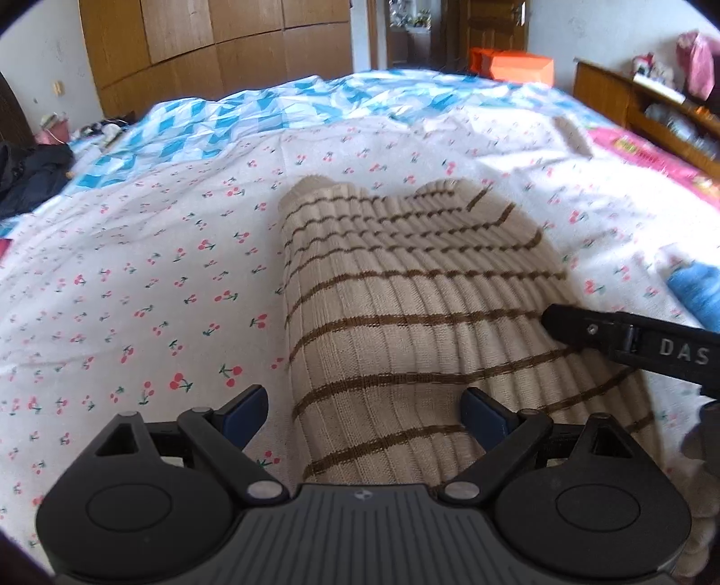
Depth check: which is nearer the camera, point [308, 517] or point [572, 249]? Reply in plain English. Point [308, 517] is nearer.
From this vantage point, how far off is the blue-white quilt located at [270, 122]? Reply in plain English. Its depth is about 50.2 centimetres.
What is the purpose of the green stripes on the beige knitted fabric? The stripes on the beige knitted fabric are brown rather than green, and their purpose is not evident.
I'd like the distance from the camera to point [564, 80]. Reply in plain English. About 145.0 centimetres.
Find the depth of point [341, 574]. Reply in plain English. Roughly 3.9 centimetres from the viewpoint.
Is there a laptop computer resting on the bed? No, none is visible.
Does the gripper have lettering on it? Yes, it does.
